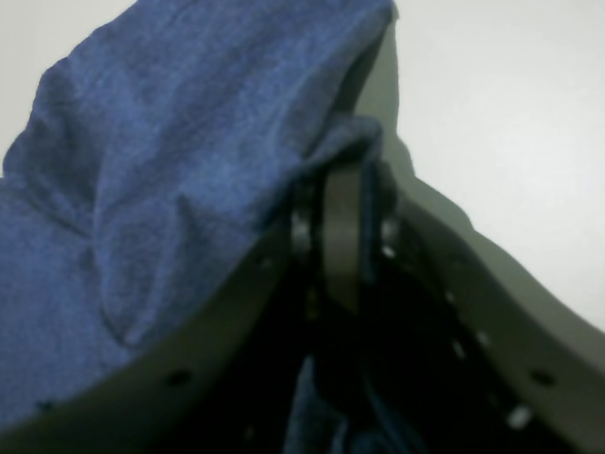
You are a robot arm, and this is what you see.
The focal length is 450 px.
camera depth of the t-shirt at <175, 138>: 14.3 cm
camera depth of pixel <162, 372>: 6.3 cm
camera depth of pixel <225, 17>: 13.9 cm
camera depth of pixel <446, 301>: 7.2 cm
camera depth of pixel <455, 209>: 12.6 cm
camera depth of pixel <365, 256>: 9.4 cm
